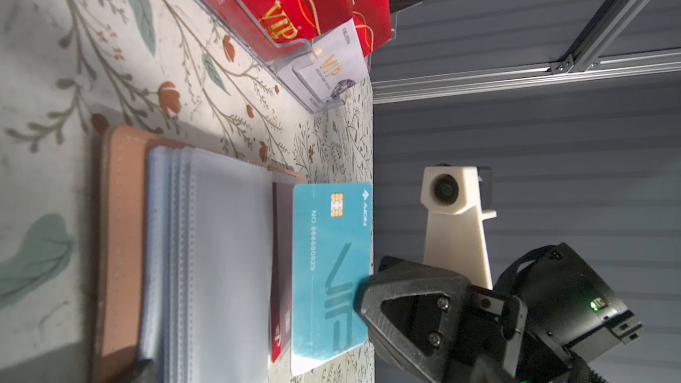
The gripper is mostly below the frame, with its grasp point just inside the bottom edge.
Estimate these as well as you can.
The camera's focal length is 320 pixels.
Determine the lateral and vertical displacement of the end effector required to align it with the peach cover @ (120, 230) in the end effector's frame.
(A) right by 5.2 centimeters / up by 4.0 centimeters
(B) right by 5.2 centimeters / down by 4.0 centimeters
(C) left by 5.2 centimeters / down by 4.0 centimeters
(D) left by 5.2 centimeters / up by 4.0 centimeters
D
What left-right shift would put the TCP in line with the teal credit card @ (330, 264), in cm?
Right by 1.1 centimeters.
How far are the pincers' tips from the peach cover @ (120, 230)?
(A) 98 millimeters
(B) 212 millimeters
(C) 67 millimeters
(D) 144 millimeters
C
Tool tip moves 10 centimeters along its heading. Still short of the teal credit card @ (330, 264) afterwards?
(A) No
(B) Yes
A
